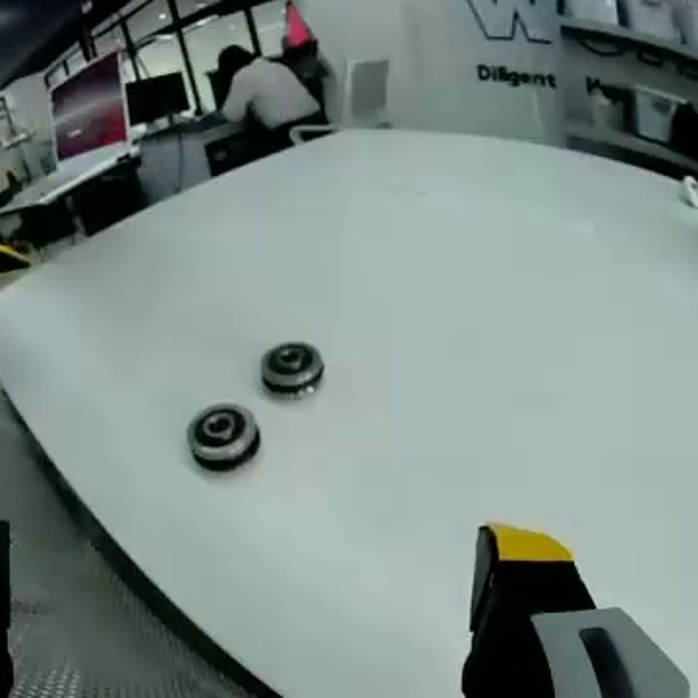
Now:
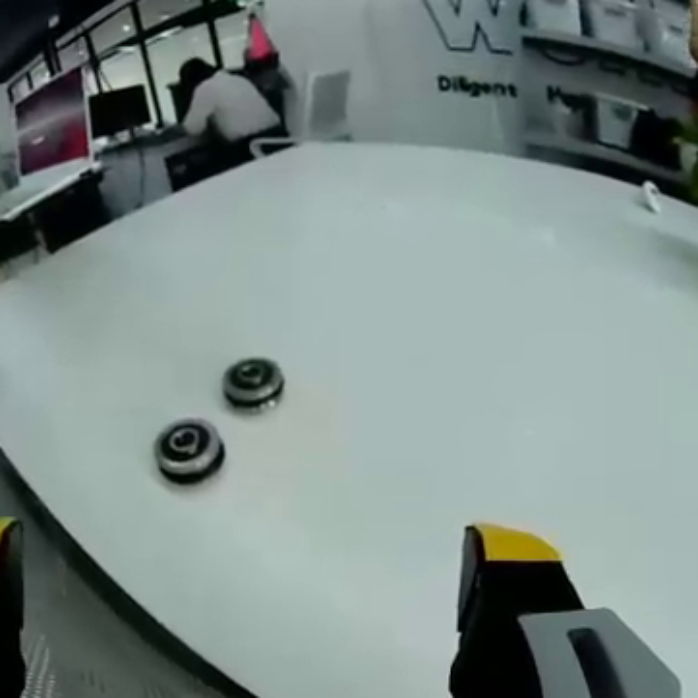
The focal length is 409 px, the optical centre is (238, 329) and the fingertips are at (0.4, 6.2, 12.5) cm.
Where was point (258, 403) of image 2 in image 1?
[296, 388]
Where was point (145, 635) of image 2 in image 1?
[169, 624]
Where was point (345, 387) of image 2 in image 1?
[384, 374]
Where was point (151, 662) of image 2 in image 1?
[173, 652]
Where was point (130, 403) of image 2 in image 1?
[166, 389]
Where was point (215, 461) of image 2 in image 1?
[250, 448]
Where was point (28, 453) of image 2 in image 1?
[58, 437]
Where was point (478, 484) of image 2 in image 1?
[508, 477]
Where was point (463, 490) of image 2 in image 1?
[493, 483]
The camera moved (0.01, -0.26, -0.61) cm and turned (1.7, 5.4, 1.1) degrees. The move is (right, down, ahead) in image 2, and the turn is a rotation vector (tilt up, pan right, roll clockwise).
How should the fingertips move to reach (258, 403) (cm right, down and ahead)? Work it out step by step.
Same point in image 1: (296, 388)
Lens distortion: small
Corrected for the turn = (296, 388) rotated by (-1.7, -5.4, -1.1) degrees = (258, 399)
Shift in y = 399 - 403 = -4 px, too small to triangulate
Depth ≈ 27.2 cm
Right of the camera = (x - centre x) · depth / focal length = (258 - 238) · 27.2 / 409 = 1.3 cm
Down from the camera = (y - centre y) · depth / focal length = (403 - 329) · 27.2 / 409 = 4.9 cm
Offset = (right, down, depth) - fingertips = (1.3, 4.9, 27.2) - (0.4, 6.2, 12.5) = (0.9, -1.3, 14.7) cm
Between the fingers? no
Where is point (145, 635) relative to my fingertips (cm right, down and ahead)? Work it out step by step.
Same point in image 1: (169, 624)
Lens distortion: too large to triangulate
Depth ≈ 16.5 cm
Right of the camera ≈ -4.8 cm
Down from the camera ≈ 15.9 cm
Offset = (right, down, depth) - fingertips = (-4.8, 15.9, 16.5) - (0.4, 6.2, 12.5) = (-5.2, 9.7, 4.0) cm
Between the fingers? no
